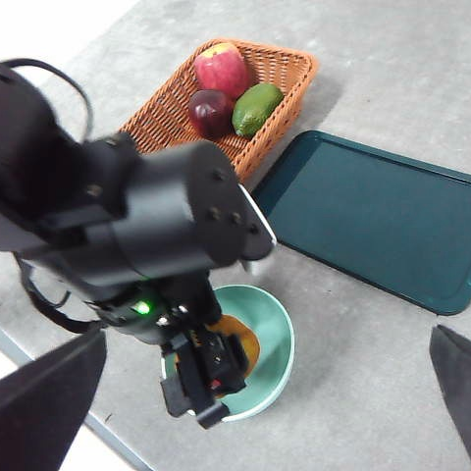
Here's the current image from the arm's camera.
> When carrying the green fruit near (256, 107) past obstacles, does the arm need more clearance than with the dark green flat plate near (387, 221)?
No
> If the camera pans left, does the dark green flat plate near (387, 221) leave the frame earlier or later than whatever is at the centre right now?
Earlier
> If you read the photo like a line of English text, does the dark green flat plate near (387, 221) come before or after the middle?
After
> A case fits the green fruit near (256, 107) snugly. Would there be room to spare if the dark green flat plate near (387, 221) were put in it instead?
No
